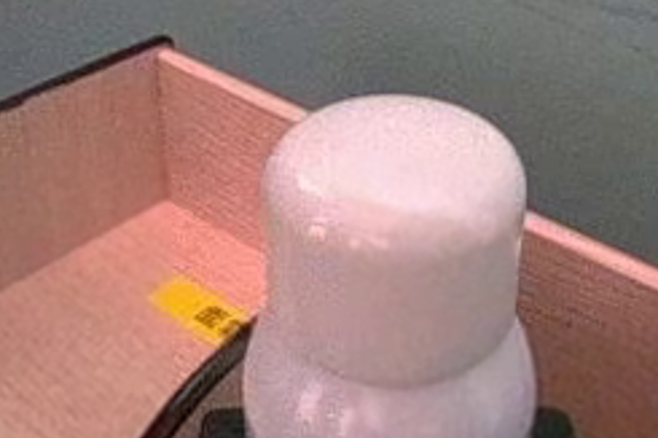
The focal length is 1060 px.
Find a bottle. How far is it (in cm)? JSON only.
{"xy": [388, 369], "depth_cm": 12.9}
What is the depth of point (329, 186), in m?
0.125
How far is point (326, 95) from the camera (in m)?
0.397
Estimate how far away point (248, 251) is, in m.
0.321
